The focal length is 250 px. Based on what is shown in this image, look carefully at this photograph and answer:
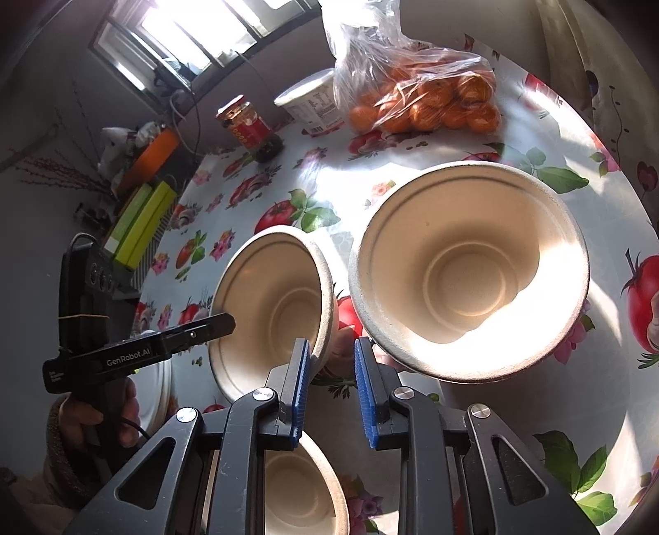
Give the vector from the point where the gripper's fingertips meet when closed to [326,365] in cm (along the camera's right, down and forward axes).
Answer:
(-0.3, 2.6, 4.9)

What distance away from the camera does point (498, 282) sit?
0.441 feet

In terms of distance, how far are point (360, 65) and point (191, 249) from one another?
0.41 m

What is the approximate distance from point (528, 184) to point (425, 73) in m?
0.19

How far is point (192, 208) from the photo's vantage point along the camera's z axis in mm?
533

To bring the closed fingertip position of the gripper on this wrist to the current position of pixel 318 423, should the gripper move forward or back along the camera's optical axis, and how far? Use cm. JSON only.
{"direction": "forward", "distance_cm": 2.8}

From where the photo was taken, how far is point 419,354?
0.330 feet

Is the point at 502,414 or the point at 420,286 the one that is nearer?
the point at 502,414

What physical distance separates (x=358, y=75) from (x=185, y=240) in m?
0.44

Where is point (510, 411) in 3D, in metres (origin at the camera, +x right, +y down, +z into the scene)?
(0.102, 0.074, 0.101)

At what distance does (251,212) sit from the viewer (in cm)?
35.4

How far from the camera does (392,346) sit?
0.11 m

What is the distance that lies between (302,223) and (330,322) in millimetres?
170

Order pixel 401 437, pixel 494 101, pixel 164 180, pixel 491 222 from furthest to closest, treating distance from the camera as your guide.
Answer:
pixel 164 180, pixel 494 101, pixel 491 222, pixel 401 437

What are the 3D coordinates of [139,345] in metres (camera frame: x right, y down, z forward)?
(-0.123, 0.043, 0.127)

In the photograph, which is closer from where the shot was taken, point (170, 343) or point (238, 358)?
point (170, 343)

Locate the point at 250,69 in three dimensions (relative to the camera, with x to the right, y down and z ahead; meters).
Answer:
(-0.197, -0.524, 0.445)

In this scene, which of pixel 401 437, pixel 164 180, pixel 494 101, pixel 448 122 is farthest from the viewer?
pixel 164 180

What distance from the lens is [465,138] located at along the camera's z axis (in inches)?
8.34

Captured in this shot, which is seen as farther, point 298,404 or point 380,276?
point 380,276

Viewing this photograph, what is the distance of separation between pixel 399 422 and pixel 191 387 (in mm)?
266

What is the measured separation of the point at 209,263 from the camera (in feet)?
1.15

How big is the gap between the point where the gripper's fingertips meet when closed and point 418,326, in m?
0.05

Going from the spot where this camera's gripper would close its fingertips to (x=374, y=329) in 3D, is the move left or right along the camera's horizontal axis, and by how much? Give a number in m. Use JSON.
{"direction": "right", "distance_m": 0.020}

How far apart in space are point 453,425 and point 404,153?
0.26 metres

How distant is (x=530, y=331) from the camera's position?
0.09 meters

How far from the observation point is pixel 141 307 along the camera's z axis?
43.2 centimetres
